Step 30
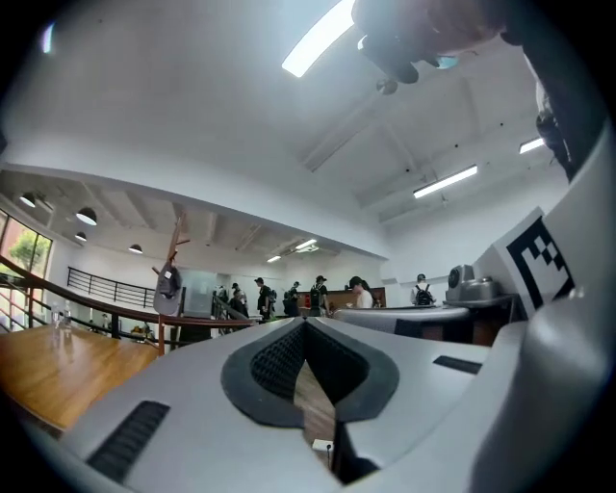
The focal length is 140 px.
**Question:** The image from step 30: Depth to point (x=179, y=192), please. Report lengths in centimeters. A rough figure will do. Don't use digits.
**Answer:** one hundred eleven centimetres

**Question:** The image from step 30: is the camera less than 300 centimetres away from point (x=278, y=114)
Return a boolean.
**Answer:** true

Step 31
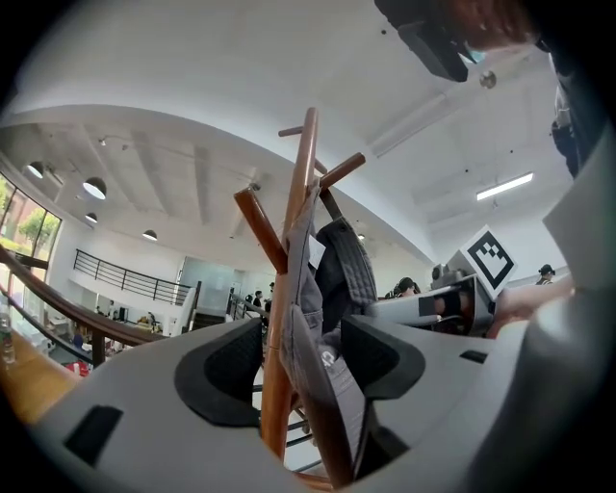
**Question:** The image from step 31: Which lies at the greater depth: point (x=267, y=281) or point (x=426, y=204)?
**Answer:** point (x=267, y=281)

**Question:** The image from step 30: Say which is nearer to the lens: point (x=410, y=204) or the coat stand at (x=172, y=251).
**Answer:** the coat stand at (x=172, y=251)

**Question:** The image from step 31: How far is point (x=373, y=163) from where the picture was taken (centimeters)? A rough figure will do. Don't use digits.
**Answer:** one hundred eighty-seven centimetres

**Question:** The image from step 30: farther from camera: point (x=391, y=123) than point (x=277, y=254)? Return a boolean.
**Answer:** false

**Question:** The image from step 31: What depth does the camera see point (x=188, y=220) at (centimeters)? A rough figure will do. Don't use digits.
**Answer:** four hundred twenty-two centimetres

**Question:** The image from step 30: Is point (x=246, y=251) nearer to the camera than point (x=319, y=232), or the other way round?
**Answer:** point (x=319, y=232)

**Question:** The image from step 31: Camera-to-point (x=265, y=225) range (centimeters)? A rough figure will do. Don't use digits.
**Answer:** eleven centimetres

